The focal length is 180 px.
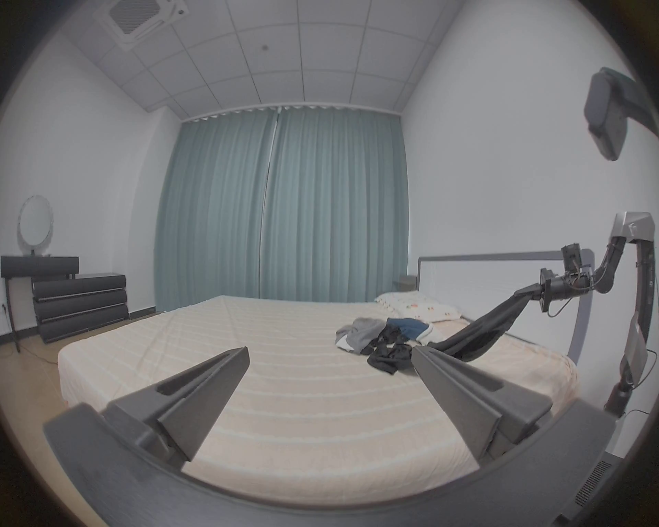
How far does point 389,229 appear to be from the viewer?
1.982 m

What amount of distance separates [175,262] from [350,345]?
2.409 meters

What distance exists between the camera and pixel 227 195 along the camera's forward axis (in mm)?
1886

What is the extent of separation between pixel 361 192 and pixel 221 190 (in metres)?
1.685

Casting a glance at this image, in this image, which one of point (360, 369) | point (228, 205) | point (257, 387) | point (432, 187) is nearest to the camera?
point (257, 387)

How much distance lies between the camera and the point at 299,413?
1.159 feet

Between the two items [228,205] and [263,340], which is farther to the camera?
[228,205]

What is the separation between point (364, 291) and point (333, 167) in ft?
4.859

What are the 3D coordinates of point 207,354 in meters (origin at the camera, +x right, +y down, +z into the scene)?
(-0.461, 0.347, 0.551)

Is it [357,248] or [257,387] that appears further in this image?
[357,248]

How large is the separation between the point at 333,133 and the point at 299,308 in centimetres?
209.3

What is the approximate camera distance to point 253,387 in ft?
1.403

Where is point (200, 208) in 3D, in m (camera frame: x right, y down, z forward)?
(-1.601, -0.682, 1.872)

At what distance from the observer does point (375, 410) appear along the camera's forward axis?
1.204ft

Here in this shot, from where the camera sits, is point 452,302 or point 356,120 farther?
point 356,120

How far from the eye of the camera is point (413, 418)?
0.321 m

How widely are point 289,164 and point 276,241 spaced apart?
0.927 meters

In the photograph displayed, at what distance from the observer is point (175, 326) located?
0.729 metres

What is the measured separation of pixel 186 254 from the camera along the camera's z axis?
1870mm

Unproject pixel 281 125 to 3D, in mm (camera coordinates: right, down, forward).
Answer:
(-606, -1793, 1914)

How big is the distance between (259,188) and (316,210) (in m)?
0.726

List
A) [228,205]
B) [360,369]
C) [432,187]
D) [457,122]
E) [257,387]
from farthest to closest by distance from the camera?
[228,205] → [432,187] → [457,122] → [360,369] → [257,387]

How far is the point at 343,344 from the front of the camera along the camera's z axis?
70.9 centimetres
